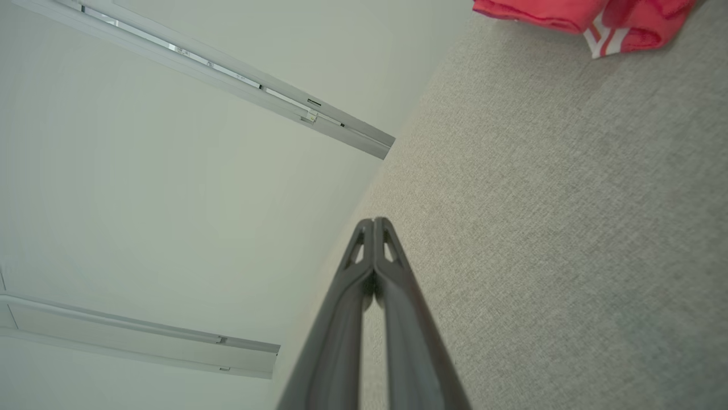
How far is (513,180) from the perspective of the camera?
19.8cm

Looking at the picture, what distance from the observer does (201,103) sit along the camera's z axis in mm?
669

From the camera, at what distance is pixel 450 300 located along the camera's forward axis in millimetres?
214

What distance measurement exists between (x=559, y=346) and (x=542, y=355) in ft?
0.04

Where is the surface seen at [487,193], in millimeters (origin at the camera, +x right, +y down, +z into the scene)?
(95, -7, 216)

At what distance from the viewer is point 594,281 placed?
137 mm

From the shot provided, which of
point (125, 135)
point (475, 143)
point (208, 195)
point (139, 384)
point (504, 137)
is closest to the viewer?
point (504, 137)

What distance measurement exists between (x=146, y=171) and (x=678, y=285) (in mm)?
948

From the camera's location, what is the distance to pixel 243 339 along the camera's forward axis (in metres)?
1.17

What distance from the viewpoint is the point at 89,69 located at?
0.59 m

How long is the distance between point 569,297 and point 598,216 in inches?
1.77

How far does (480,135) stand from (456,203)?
6.4cm

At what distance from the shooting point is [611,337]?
0.408 feet

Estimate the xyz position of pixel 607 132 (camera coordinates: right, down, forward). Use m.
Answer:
(0.135, -0.039, 0.152)

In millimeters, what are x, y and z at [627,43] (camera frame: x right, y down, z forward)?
(148, -89, 150)

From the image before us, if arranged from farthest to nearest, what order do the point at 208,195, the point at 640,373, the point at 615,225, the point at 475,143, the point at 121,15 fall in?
the point at 208,195
the point at 121,15
the point at 475,143
the point at 615,225
the point at 640,373

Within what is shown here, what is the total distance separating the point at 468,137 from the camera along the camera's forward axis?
0.26 metres

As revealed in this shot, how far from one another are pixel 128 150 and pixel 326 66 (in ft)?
1.79

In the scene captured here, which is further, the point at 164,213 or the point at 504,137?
the point at 164,213

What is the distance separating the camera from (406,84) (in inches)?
28.23

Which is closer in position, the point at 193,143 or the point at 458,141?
the point at 458,141

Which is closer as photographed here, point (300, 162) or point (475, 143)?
point (475, 143)

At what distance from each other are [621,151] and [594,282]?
70 millimetres
